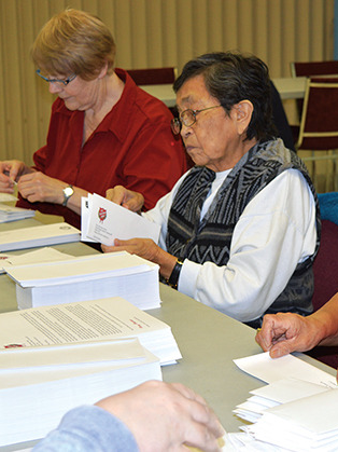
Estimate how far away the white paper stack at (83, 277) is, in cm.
166.0
